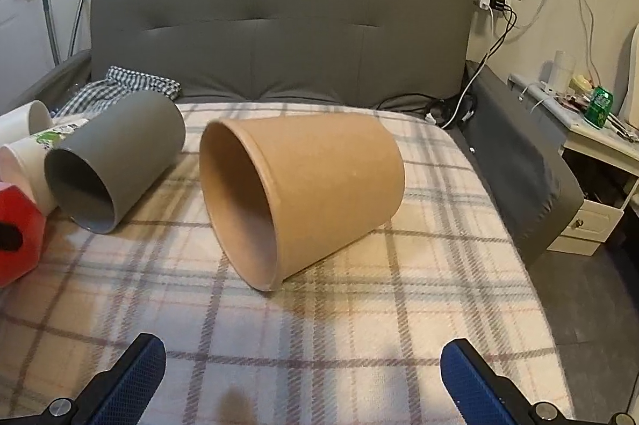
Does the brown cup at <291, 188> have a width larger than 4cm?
yes
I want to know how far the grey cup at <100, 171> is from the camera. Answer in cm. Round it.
16
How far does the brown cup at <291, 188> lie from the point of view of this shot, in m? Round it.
0.13
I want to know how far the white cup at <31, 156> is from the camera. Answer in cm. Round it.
17
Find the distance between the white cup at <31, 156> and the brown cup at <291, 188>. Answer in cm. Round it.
20
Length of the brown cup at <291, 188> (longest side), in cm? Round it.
12
